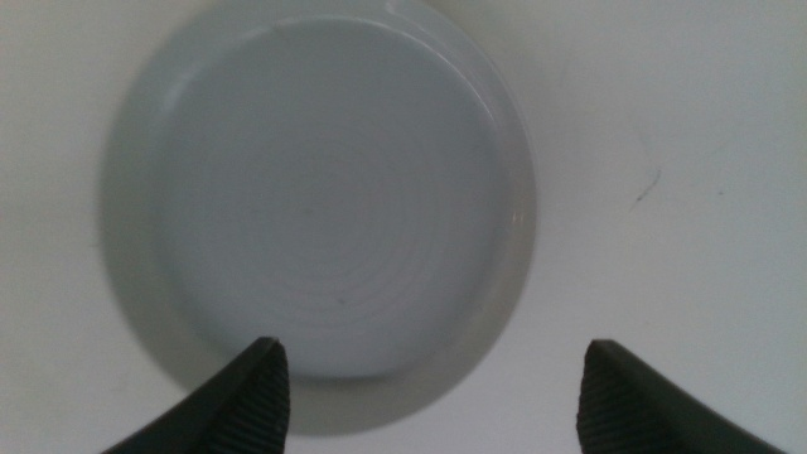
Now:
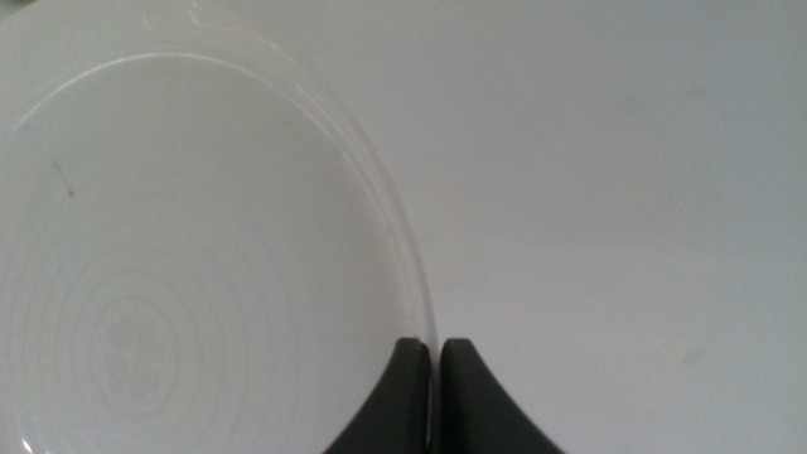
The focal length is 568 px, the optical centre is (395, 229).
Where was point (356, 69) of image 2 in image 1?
out of view
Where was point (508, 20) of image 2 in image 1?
out of view
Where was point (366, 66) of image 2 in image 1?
out of view
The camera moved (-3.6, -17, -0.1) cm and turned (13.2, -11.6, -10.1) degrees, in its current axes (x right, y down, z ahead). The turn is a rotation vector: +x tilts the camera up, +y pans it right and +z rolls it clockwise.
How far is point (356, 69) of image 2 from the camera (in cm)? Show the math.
Same point in image 1: out of view, so can't triangulate
Depth by eye ≈ 34.7 cm
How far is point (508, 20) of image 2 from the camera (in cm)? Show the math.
Same point in image 1: out of view, so can't triangulate
Depth by eye ≈ 31.8 cm
